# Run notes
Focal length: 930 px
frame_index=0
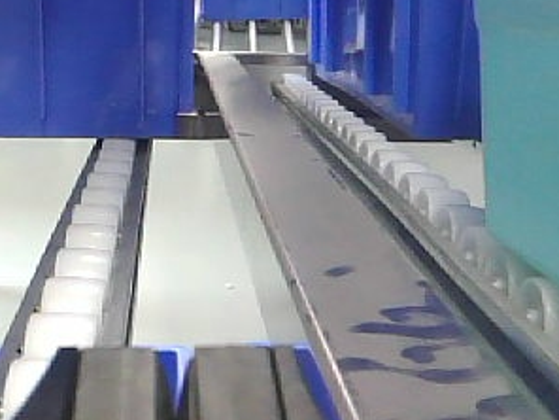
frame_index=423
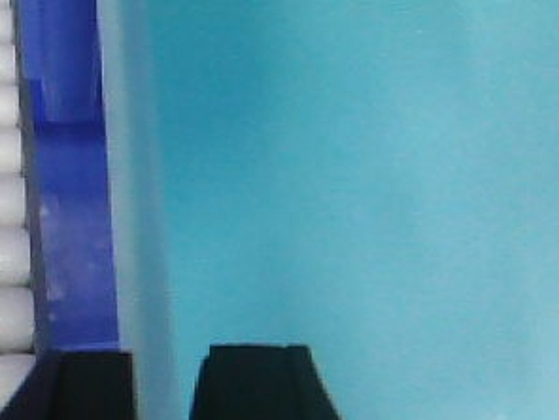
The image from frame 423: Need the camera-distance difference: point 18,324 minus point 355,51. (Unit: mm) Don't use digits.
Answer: One hundred ninety-seven millimetres
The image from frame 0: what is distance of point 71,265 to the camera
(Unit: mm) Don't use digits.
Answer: Three hundred seventy millimetres
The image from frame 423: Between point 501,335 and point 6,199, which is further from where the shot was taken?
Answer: Point 6,199
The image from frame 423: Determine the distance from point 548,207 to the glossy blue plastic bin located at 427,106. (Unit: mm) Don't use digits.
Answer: Thirty-five millimetres
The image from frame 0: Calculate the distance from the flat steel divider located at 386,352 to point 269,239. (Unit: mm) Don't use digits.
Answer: One hundred fifty-one millimetres
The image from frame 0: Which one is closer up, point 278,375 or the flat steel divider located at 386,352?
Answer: Point 278,375
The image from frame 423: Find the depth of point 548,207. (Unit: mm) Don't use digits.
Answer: Two hundred twenty millimetres
